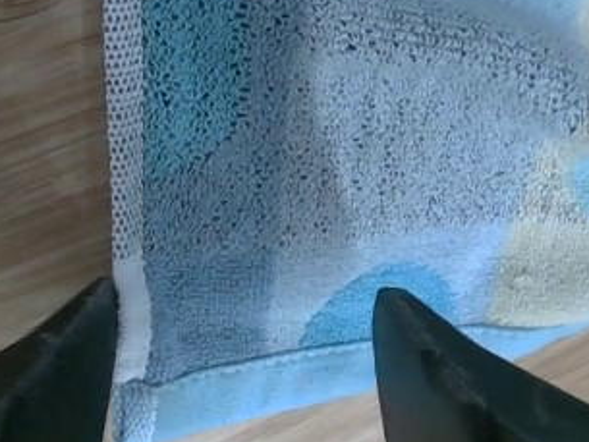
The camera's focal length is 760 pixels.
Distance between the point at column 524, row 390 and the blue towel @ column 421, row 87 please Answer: 7.5 centimetres
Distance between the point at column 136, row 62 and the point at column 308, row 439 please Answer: 10.8 centimetres
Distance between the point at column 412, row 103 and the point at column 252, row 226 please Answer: 4.1 centimetres
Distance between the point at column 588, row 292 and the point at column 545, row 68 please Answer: 6.6 centimetres
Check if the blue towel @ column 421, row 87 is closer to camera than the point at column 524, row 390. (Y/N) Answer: N
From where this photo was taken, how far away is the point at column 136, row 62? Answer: 13.0 centimetres
